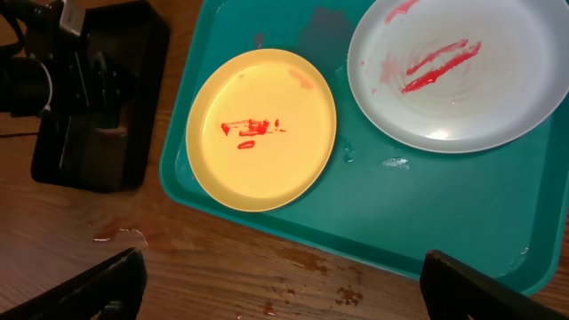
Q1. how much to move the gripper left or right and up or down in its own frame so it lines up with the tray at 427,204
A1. The gripper should go 5.4 inches to the right and 3.2 inches down.

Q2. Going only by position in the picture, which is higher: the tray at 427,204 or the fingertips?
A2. The tray at 427,204 is higher in the picture.

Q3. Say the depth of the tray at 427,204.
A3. 10.7 inches from the camera.

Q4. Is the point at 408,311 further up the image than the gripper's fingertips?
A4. No.

